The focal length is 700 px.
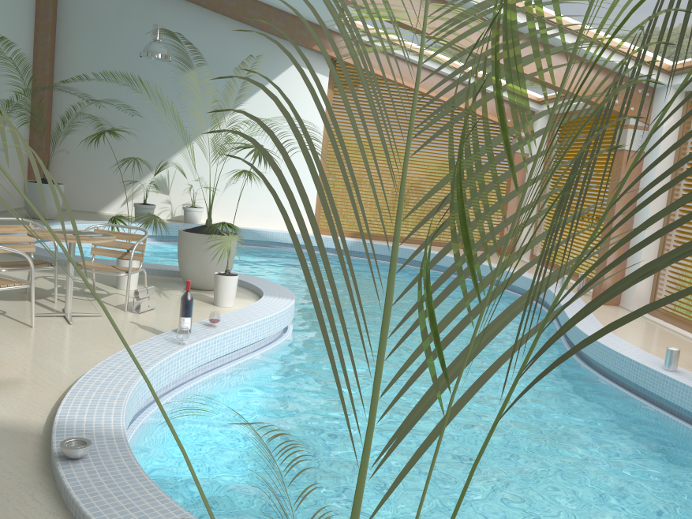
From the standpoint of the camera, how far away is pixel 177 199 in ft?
47.6

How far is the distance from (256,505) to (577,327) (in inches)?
198

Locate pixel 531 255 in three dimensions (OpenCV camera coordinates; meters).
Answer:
(3.84, -0.07, 14.41)

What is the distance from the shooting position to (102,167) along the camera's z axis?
14.3 metres

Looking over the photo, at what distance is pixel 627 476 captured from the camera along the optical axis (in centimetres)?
461

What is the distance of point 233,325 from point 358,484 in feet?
17.7

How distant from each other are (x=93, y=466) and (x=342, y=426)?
2.07 metres

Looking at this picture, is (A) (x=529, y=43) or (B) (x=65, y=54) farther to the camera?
(B) (x=65, y=54)

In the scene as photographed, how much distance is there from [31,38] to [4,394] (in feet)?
36.8

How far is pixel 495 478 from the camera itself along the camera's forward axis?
14.3 ft

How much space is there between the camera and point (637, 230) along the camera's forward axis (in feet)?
1.76

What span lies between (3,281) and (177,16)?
32.2ft

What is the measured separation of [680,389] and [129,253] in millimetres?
5169

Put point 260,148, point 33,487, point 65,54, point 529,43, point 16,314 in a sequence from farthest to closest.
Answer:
point 65,54 → point 16,314 → point 33,487 → point 529,43 → point 260,148

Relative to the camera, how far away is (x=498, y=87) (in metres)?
0.46

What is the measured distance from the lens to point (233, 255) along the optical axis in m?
7.93

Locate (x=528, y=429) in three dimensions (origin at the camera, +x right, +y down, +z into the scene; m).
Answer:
(1.39, 1.29, 5.29)

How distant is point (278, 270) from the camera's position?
11416 mm

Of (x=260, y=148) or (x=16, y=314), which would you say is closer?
(x=260, y=148)

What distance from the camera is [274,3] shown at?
13.5 m

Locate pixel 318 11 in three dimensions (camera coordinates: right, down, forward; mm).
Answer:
(-497, -4485, 12674)

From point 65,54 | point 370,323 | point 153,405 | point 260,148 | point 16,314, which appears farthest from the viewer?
point 65,54

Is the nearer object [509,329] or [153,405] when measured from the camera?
[153,405]
